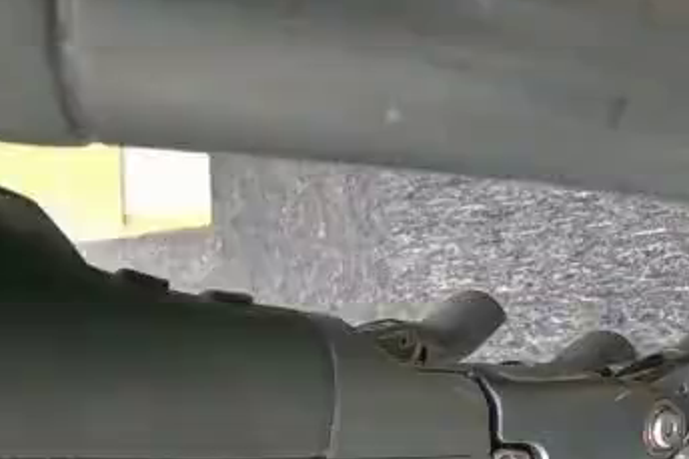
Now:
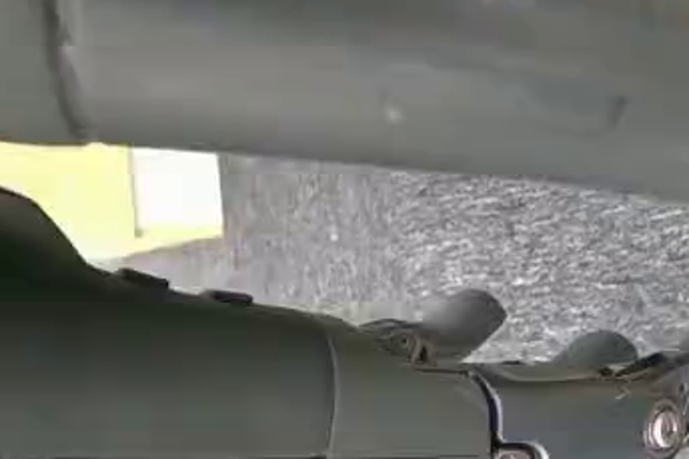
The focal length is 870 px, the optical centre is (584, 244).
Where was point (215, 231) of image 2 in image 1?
[202, 221]
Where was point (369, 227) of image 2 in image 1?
[356, 226]
